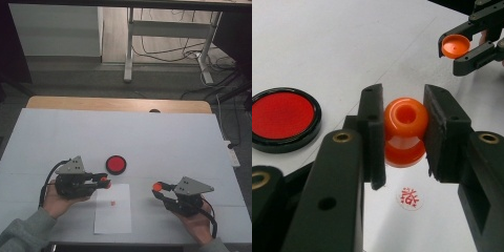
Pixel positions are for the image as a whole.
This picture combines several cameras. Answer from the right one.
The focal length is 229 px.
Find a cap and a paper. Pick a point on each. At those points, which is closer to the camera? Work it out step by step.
Cap: at (455, 45), depth: about 22.4 cm
Paper: at (417, 220), depth: about 17.4 cm
Compare the depths: 17.4 < 22.4
Closer to the camera: paper
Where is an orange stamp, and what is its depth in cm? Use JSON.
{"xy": [405, 130], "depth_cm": 9.4}
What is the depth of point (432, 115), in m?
0.09
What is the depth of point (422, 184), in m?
0.20
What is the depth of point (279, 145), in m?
0.18
